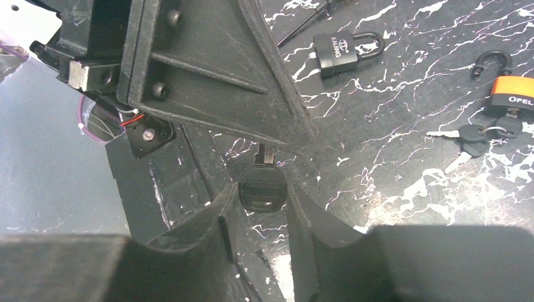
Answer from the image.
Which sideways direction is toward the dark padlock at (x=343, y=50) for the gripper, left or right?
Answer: Right
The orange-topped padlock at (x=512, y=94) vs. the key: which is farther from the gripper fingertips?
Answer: The orange-topped padlock
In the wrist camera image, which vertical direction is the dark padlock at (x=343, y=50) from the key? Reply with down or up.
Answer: Up
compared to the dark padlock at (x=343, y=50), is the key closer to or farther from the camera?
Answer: Closer
